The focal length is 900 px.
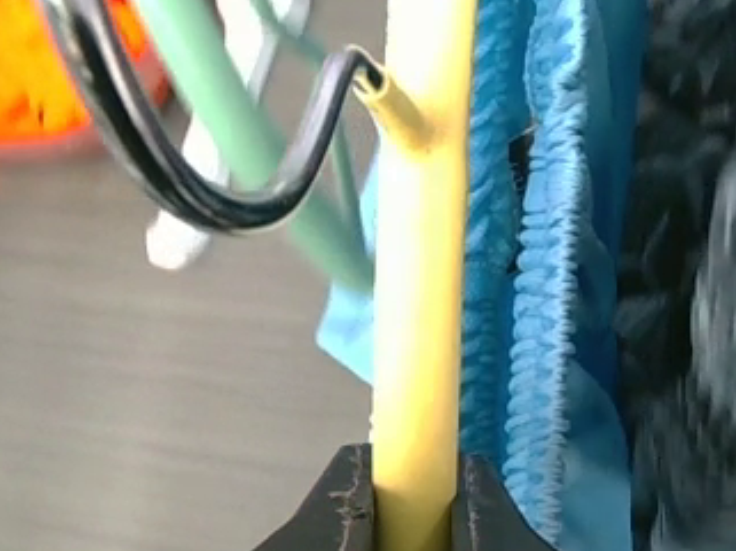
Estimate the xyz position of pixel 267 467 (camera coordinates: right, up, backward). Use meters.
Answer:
(-0.065, -0.124, -0.578)

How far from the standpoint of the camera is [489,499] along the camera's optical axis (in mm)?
114

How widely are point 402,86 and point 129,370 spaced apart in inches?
21.59

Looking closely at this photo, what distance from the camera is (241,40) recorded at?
0.616m

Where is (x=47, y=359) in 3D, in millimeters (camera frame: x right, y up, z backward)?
(-229, -61, -657)

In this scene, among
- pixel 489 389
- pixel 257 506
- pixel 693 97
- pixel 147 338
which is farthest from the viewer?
pixel 147 338

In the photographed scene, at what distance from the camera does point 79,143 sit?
57.4 cm

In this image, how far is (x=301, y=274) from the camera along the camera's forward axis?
23.38 inches

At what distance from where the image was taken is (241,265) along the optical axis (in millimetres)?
612

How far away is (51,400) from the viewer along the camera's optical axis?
2.129 feet

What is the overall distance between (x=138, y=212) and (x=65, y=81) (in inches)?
4.21

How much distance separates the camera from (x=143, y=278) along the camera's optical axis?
0.638m

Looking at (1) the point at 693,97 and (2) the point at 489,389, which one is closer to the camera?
(2) the point at 489,389

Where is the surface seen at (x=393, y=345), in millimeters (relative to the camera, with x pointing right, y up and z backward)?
(3, -9, -116)

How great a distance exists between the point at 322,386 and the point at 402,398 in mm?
464

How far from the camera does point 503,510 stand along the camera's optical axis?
10.8 cm

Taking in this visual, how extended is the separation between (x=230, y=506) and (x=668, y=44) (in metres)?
0.393

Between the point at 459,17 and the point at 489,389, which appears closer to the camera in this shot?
the point at 459,17

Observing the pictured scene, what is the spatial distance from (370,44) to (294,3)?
0.180ft

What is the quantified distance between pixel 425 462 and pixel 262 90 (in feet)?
1.772

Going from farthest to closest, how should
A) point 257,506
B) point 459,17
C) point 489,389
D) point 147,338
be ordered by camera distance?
point 147,338 → point 257,506 → point 489,389 → point 459,17

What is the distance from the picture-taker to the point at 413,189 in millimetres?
114
